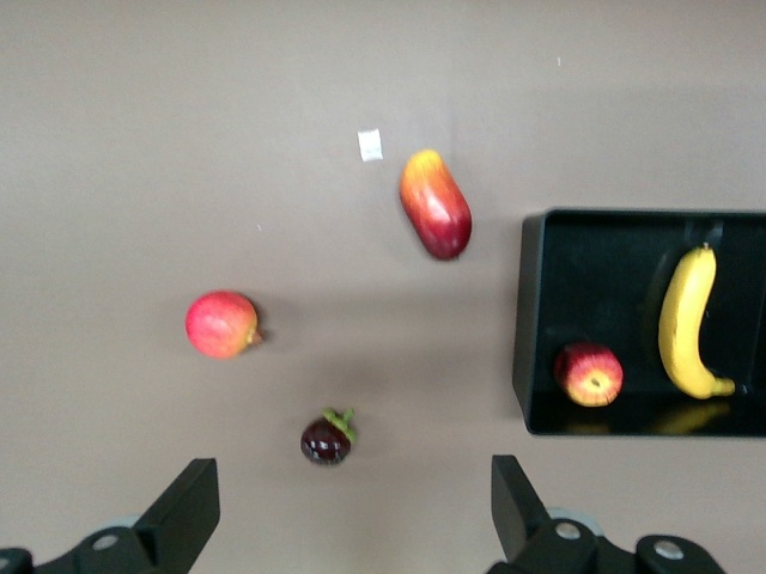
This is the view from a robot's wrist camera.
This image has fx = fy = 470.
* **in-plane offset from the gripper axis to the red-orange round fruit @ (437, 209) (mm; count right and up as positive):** [63, 120]
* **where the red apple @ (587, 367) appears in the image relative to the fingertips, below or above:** above
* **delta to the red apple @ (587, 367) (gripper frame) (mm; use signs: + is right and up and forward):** [233, -53, 349]
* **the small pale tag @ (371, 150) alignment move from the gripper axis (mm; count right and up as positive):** [-8, 192]
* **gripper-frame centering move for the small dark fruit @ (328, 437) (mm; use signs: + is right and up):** [-59, -142]
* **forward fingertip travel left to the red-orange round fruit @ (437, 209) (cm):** 33
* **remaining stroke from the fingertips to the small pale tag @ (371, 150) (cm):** 38
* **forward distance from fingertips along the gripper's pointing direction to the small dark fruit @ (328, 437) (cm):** 37
